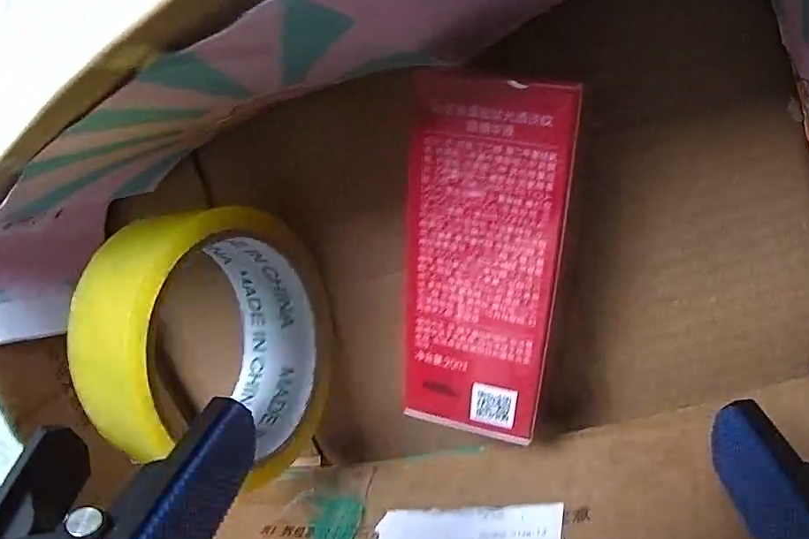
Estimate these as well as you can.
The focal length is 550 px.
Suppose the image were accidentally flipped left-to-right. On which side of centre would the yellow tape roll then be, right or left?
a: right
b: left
a
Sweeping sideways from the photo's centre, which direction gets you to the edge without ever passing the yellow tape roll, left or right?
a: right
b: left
a
